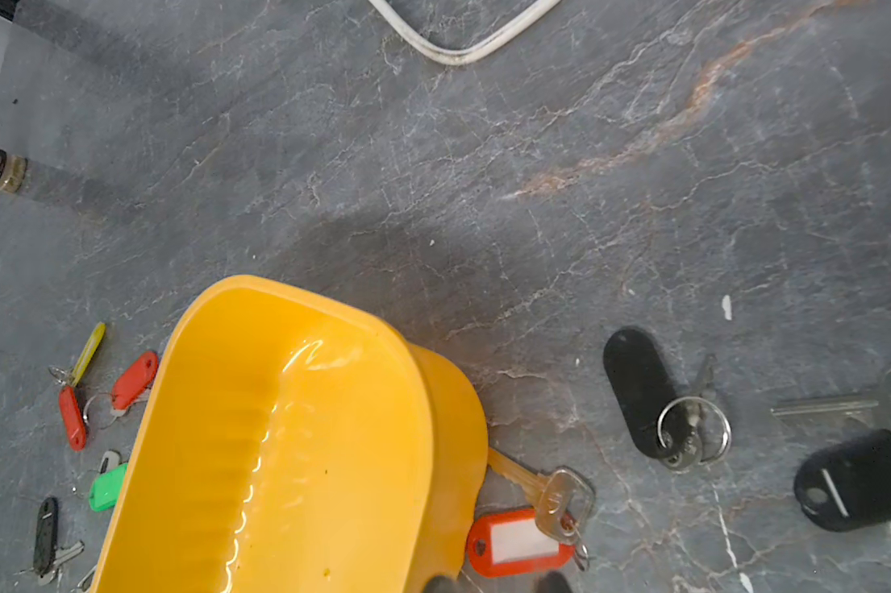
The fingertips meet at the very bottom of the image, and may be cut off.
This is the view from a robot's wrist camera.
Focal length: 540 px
Q1. What's the distance to the labelled red tag at x=507, y=544 from the camera position? Report lengths in inches. Round it.
A1. approximately 9 in

